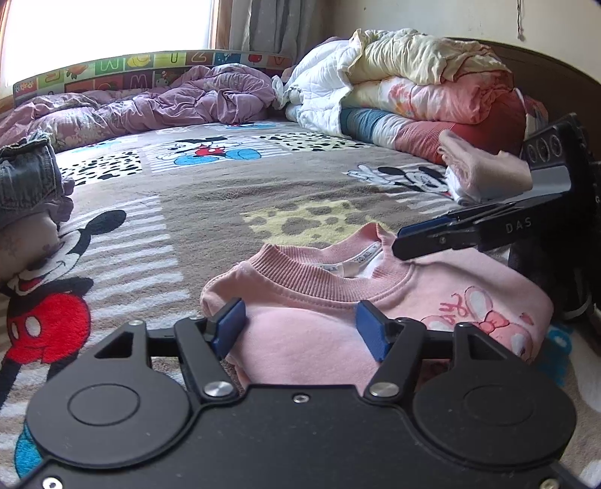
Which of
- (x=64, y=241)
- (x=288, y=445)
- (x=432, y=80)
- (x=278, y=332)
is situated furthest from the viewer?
(x=432, y=80)

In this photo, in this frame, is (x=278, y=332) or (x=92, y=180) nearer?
(x=278, y=332)

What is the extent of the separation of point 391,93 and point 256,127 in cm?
51.7

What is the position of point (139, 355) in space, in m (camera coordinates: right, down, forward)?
(-0.047, 0.033, 0.066)

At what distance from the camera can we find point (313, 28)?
1464 millimetres

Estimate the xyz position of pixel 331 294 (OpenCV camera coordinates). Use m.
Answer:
(0.017, 0.031, 0.161)

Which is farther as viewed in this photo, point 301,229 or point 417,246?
point 301,229

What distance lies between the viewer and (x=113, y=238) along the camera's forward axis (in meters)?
0.234

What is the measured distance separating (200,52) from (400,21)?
1.134 metres

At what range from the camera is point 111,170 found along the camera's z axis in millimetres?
465

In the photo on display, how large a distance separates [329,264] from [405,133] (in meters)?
0.634

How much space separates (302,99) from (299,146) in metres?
0.516

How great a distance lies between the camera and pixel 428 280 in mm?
170

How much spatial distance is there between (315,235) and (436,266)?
0.128 metres

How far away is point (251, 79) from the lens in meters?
1.199

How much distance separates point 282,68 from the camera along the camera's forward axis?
59.86 inches

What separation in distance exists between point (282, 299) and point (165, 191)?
277mm

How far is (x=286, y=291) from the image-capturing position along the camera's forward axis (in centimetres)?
15.6

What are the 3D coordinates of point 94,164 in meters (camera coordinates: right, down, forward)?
(-0.509, -0.188, 0.527)

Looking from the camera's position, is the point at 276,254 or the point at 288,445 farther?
the point at 276,254

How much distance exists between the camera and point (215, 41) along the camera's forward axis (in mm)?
1280

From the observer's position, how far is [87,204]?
307 millimetres

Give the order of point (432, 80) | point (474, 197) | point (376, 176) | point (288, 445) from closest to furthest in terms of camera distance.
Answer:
1. point (288, 445)
2. point (474, 197)
3. point (376, 176)
4. point (432, 80)
